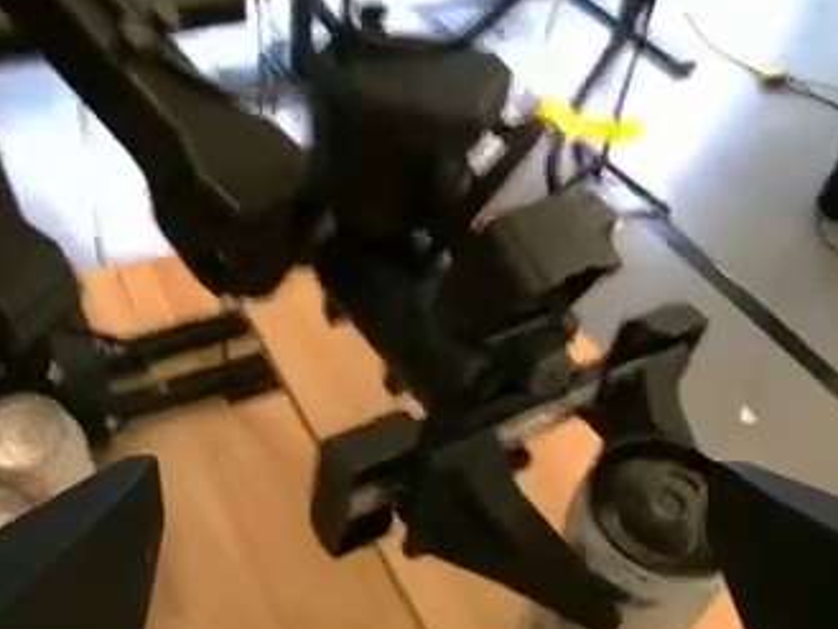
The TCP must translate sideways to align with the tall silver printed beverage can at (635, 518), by 7.3 cm to the right.
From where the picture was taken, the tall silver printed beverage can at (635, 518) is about 26.8 cm away.
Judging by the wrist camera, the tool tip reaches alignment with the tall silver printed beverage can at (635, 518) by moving down.
